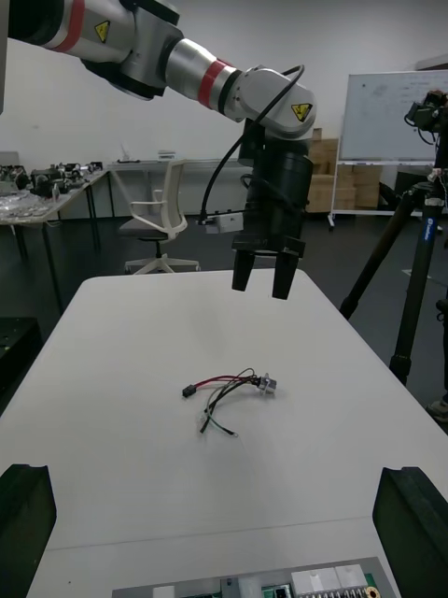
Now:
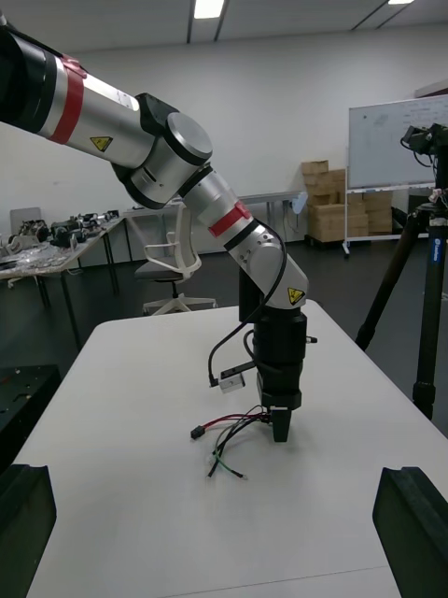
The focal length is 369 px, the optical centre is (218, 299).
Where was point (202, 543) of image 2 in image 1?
[195, 492]
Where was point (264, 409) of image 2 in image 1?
[254, 373]
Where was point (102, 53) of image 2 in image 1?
out of view
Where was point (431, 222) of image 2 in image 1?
[426, 202]
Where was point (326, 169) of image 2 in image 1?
[318, 137]
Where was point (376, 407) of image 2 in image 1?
[360, 376]
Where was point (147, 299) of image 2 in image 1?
[130, 257]
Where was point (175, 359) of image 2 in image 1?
[165, 319]
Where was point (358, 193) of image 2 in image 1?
[349, 165]
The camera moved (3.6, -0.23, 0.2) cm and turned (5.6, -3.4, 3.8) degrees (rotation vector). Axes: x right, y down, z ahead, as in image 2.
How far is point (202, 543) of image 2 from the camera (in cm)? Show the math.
Match in image 1: (195, 492)
Lens distortion: small
With the camera's turn undone = (195, 492) rotated by (-5.6, 3.4, -3.8) degrees = (231, 541)
Disparity in x = 231 - 202 = 29 px
Pixels from centre = 231 - 218 = 13 px
Depth = (focal length * move right - pixels from centre * move ahead) / disparity = (369 * 3.6 - 13 * 0.2) / 29 = (1328.4 - 2.6) / 29 = 1325.8 / 29 = 45.7 cm
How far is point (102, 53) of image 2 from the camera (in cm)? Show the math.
Match in image 1: out of view, so can't triangulate
Depth: about 441.9 cm
